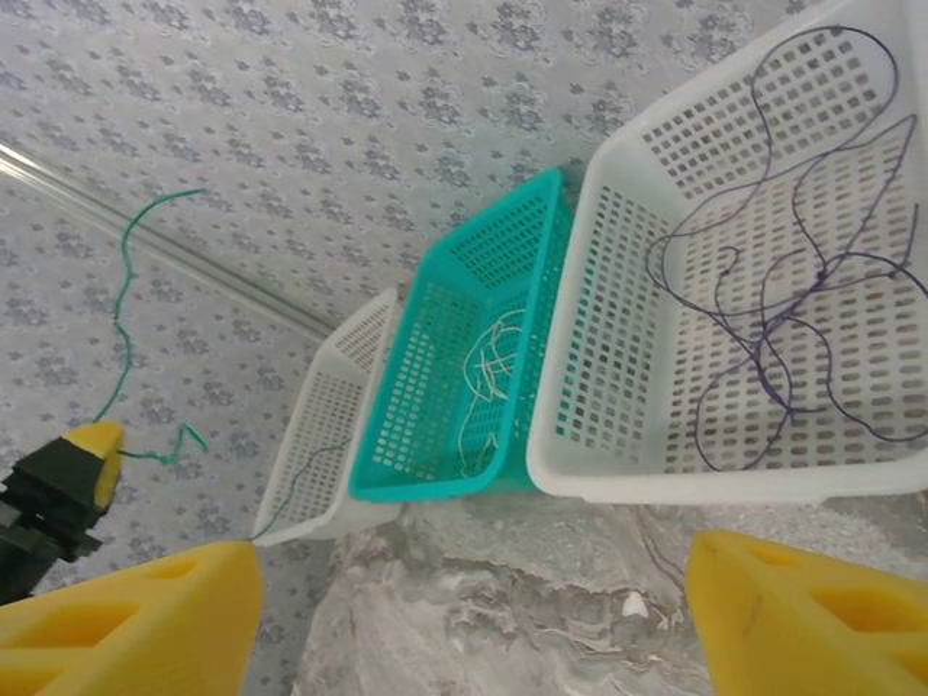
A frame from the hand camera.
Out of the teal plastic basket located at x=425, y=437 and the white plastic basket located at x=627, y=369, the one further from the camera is the teal plastic basket.
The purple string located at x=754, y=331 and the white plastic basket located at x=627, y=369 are 10 centimeters apart.
